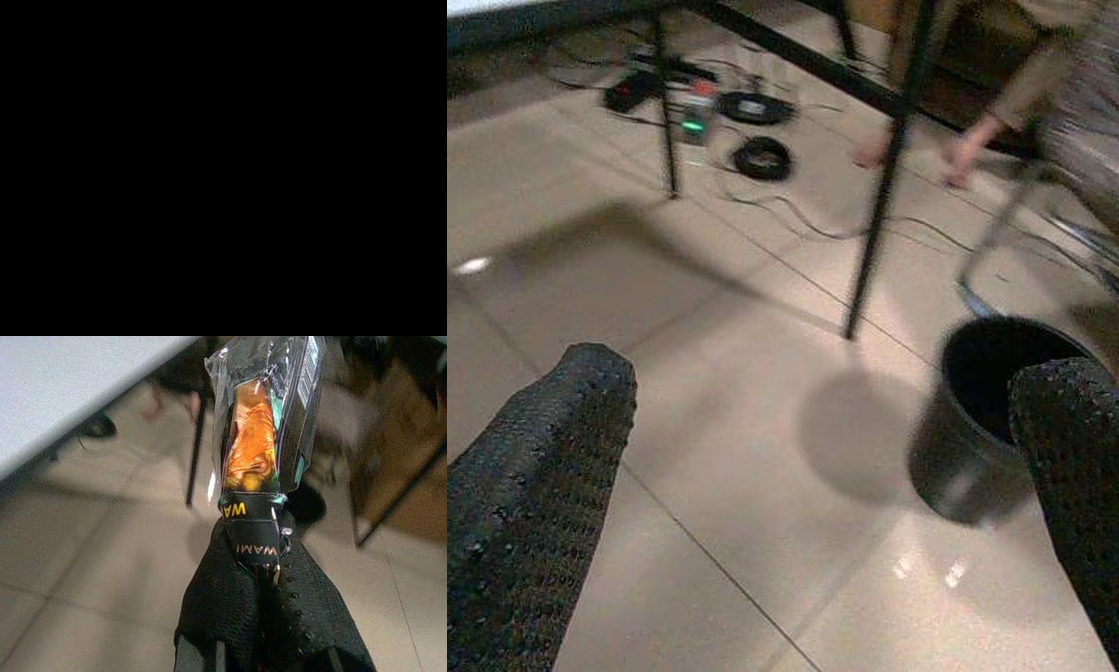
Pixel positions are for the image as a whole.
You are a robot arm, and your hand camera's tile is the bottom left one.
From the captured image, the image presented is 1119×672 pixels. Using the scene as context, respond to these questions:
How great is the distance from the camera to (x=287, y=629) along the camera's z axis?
0.183 feet

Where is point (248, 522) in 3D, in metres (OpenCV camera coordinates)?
(0.005, 0.004, 0.065)

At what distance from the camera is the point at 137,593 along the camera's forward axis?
2.586 ft

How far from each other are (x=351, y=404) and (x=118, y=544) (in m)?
0.890

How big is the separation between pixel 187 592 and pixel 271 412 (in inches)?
2.11

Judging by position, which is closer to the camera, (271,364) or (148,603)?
(271,364)

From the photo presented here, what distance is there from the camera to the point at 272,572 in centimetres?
6.2

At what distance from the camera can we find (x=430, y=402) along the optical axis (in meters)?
0.917

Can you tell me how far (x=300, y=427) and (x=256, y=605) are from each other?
0.055 metres

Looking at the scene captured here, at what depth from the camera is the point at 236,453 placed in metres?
0.073

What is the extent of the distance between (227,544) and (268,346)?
68 mm

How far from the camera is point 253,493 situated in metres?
0.067

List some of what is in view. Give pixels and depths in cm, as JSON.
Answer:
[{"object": "crinkly snack wrapper", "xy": [266, 433], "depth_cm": 7.6}]

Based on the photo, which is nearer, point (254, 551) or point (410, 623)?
point (254, 551)

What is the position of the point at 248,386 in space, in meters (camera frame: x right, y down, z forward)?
(0.007, -0.036, 0.086)

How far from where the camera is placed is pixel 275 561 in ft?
0.205

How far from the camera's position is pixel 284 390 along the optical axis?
0.086 meters

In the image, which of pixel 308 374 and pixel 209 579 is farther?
pixel 308 374
